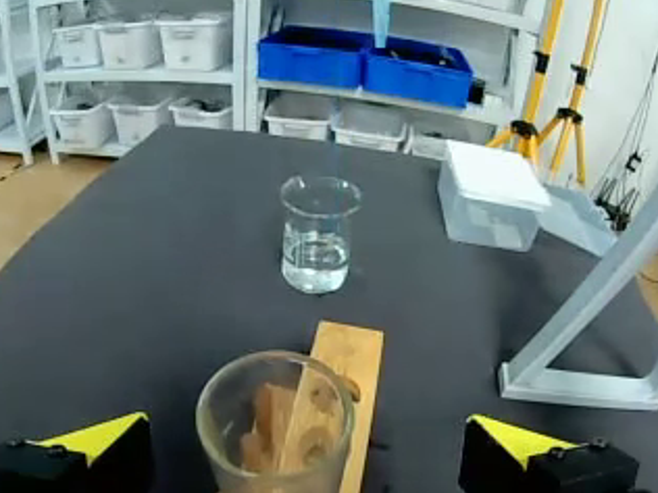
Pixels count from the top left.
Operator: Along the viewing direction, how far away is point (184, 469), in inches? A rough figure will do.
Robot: 9 in
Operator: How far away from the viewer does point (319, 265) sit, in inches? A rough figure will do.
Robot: 14 in
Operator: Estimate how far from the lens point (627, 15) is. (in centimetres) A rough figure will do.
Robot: 163 cm
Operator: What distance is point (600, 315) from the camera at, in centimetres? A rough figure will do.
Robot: 38 cm
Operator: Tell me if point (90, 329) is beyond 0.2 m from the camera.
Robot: yes
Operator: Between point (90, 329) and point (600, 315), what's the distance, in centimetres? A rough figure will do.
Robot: 48 cm
